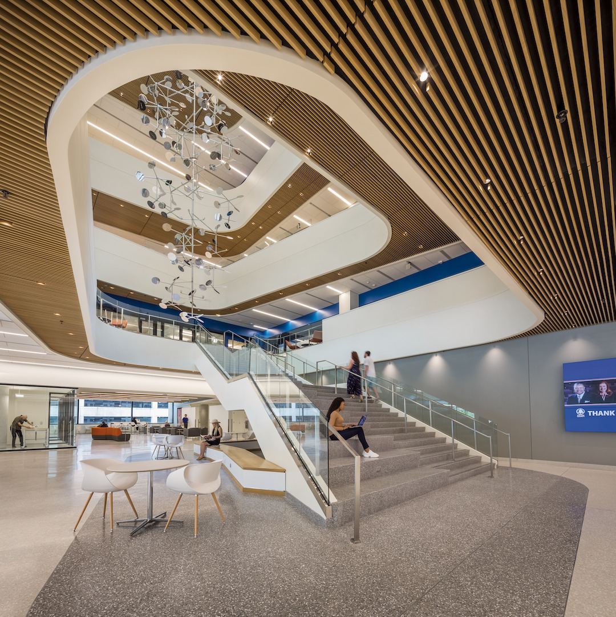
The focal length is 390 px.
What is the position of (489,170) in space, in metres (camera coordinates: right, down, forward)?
(1.90, -1.45, 4.05)

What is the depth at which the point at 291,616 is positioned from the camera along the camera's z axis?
101 inches

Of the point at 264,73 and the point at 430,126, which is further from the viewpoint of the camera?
the point at 430,126

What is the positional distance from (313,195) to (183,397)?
1475 centimetres

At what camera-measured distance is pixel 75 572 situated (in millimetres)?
3262

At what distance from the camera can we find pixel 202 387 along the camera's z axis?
19.5 metres

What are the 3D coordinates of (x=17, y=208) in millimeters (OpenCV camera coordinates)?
(-3024, -1045, 4031)

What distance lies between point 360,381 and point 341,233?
6.26 meters

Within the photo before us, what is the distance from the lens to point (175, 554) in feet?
12.0

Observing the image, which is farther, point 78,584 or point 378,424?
point 378,424

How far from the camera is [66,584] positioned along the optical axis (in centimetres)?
305

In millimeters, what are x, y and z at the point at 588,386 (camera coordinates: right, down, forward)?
(6707, 1866, 9250)

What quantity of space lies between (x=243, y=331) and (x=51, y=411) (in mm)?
10379

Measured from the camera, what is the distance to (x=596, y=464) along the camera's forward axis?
9.02 m

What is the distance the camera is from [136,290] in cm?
1681

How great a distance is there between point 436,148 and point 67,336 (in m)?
10.2

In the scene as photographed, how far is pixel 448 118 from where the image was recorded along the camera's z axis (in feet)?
10.9

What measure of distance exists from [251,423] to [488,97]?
678 cm

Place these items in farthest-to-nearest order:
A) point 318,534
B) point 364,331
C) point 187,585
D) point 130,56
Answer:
1. point 364,331
2. point 318,534
3. point 187,585
4. point 130,56

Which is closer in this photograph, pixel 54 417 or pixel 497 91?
pixel 497 91

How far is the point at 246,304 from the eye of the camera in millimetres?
18859

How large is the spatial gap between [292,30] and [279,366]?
584 centimetres

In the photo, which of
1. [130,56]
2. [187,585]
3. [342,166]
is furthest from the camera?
[342,166]
